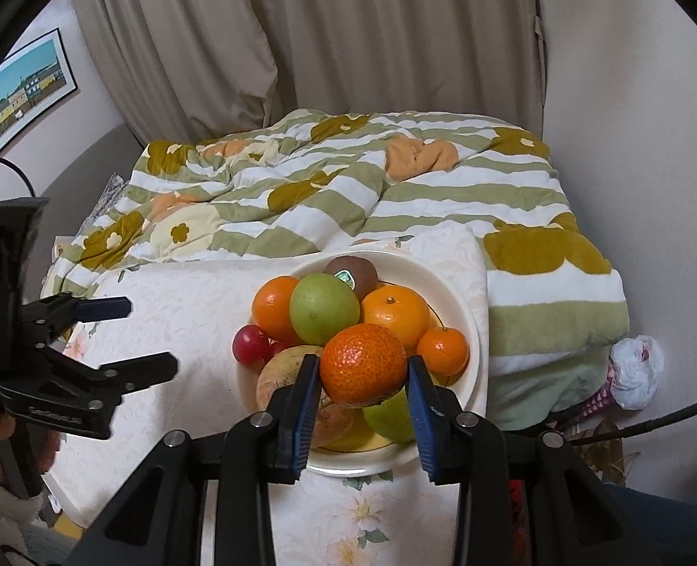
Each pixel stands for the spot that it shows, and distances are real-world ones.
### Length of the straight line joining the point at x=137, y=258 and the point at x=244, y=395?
about 85.1 cm

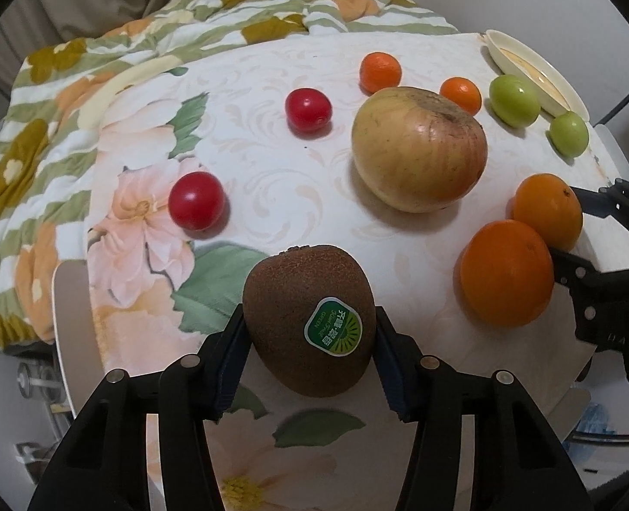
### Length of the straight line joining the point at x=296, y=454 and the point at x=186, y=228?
about 12.8 cm

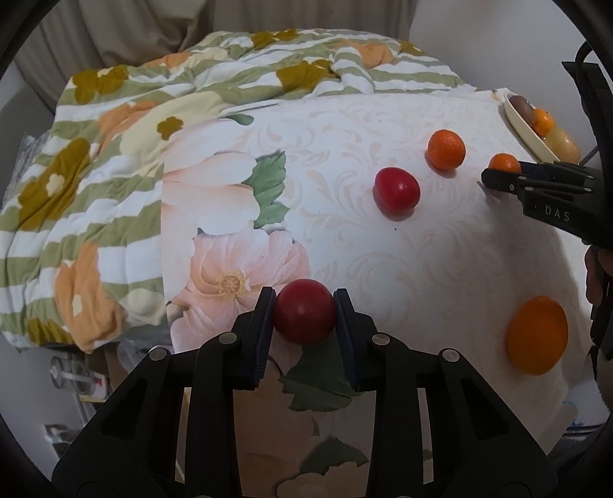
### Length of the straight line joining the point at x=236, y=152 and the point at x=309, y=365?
about 16.6 cm

